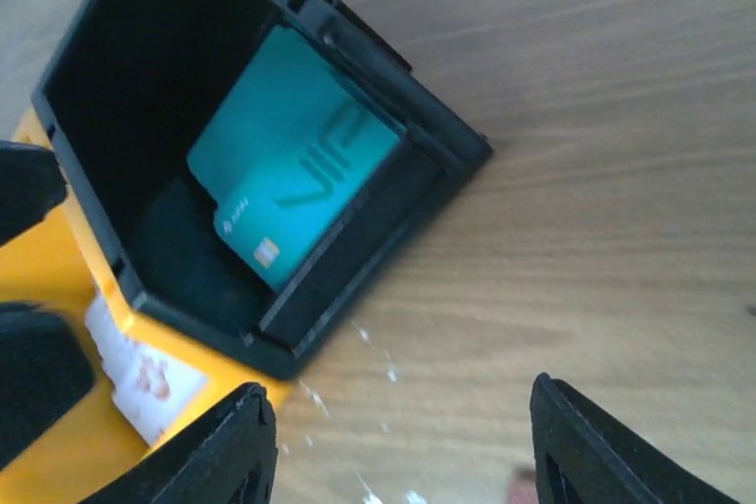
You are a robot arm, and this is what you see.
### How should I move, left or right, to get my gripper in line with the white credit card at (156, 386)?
I'd say left.

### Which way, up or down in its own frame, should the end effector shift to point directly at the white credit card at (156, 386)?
Shift down.

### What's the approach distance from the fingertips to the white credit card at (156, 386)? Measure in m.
Roughly 0.12 meters ahead of the tips.

